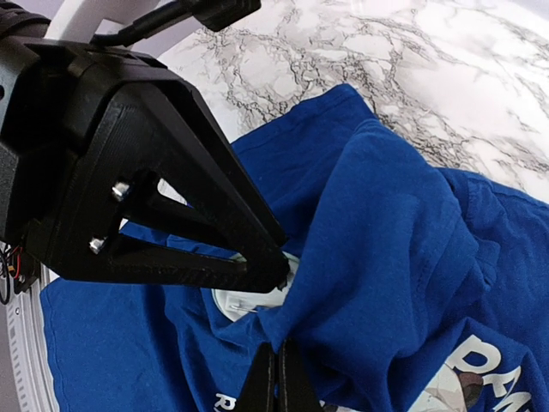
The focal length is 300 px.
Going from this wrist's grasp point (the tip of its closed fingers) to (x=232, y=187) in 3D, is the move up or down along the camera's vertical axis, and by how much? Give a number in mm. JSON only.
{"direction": "up", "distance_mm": 57}

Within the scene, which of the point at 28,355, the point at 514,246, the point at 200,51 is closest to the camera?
the point at 514,246

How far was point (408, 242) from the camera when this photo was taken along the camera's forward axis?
107 mm

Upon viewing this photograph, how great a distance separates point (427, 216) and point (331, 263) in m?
0.052

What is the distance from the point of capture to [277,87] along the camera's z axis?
28.4 centimetres

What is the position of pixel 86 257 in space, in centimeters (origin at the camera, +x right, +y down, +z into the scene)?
(-5.6, 1.7, 7.8)

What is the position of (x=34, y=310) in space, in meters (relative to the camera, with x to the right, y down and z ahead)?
(-0.291, 0.133, 0.273)

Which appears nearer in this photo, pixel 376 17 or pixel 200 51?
pixel 376 17

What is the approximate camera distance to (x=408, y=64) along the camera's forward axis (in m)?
0.243

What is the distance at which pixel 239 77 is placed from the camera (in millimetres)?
312

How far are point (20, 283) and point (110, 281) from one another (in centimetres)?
35.8

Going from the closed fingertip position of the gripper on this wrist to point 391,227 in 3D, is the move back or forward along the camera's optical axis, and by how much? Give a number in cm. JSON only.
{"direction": "forward", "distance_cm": 1.9}

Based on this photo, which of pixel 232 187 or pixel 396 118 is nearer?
pixel 232 187

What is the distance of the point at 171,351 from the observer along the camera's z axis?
0.192 m

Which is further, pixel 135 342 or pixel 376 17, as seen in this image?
pixel 376 17

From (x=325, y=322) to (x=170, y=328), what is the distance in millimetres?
151

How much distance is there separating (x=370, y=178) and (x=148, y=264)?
0.102m

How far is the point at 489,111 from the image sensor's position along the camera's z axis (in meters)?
0.194

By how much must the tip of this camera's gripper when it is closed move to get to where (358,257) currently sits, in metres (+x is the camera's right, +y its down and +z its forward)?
(0.034, -0.031, 0.014)

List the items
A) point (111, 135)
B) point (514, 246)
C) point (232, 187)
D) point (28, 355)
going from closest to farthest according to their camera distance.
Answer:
1. point (111, 135)
2. point (232, 187)
3. point (514, 246)
4. point (28, 355)

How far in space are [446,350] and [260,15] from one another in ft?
1.449

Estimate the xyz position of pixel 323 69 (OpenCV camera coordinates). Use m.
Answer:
(0.057, -0.135, 0.274)

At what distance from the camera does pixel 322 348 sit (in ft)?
0.309

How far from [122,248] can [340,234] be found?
0.262 feet

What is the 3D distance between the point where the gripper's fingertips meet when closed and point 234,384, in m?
0.105

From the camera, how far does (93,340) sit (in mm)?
223

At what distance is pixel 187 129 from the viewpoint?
0.256 feet
